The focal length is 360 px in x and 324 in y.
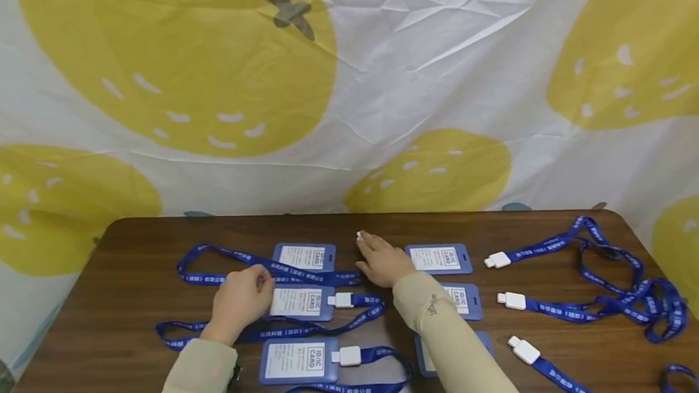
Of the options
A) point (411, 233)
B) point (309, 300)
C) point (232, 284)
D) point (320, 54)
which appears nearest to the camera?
point (320, 54)

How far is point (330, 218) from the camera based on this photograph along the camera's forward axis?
2.397ft

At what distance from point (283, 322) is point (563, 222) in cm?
55.4

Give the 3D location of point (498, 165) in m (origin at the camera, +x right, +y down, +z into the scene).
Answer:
(0.255, -0.059, 0.619)

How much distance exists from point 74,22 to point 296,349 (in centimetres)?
50.4

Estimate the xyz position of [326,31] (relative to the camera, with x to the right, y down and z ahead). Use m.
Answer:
(-0.024, -0.193, 0.391)

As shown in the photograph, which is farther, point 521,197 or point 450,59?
point 521,197

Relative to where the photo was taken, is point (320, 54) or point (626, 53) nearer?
point (320, 54)

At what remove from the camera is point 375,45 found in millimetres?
413

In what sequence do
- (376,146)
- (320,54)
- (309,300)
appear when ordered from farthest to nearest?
(309,300) → (376,146) → (320,54)

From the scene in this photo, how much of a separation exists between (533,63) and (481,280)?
37.1 centimetres

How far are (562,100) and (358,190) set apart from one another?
0.346m

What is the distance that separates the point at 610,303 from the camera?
22.11 inches

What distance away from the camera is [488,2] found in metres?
0.375

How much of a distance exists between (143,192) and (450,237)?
1.793 ft

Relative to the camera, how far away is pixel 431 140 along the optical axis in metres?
0.550

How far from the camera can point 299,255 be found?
25.28 inches

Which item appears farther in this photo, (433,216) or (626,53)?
(433,216)

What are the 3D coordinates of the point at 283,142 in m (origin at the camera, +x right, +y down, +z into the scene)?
(-0.093, -0.084, 0.516)

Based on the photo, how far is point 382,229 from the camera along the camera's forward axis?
2.296 feet

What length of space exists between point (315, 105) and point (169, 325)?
1.355 ft

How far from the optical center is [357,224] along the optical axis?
0.711m

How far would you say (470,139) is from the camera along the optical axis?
0.555 meters
